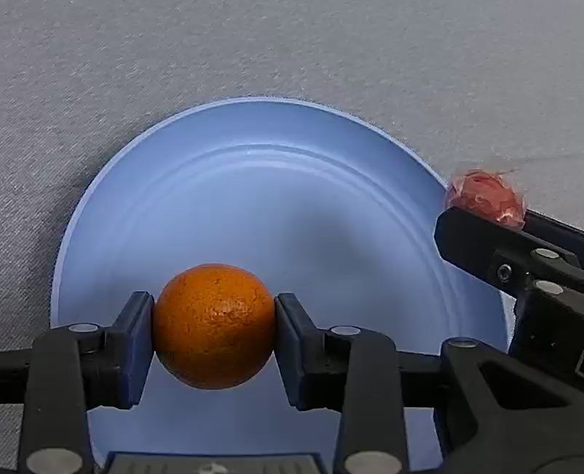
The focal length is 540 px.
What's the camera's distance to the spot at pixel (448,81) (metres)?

0.338 m

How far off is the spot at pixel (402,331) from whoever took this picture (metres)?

0.246 m

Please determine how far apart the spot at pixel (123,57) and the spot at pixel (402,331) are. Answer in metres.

0.191 m

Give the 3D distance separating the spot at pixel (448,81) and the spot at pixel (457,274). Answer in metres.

0.145 m

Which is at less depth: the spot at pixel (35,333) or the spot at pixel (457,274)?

the spot at pixel (35,333)

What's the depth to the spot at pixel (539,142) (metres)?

0.352 m

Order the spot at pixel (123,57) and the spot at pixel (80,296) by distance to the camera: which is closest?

the spot at pixel (80,296)

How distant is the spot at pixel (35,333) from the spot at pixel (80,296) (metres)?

0.026 m

